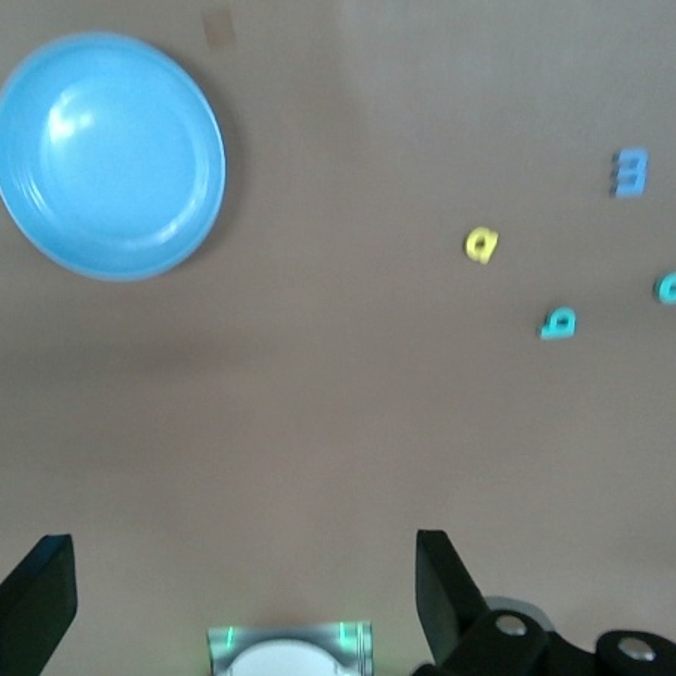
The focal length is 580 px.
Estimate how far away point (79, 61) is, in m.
0.471
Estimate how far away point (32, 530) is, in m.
0.641
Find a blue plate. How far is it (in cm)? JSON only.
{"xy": [106, 146], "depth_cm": 50.0}
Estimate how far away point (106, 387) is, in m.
0.580
